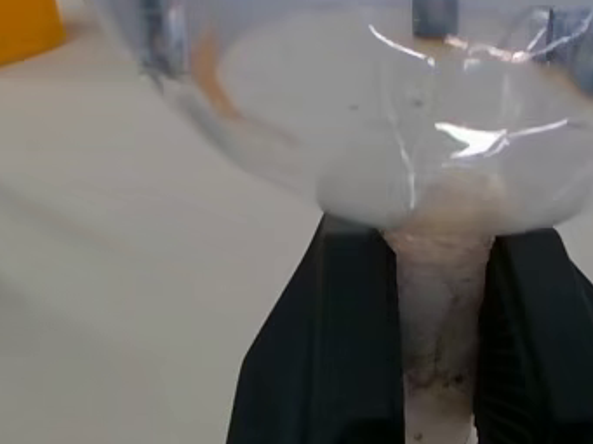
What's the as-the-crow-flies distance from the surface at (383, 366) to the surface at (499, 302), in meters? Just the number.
0.015

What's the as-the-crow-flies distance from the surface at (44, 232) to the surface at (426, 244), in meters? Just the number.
0.160

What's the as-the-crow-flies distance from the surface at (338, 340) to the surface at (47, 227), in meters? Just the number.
0.164

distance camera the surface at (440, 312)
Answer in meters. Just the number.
0.076

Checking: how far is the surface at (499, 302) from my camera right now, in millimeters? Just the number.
70

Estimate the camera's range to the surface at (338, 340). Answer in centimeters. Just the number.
6.4

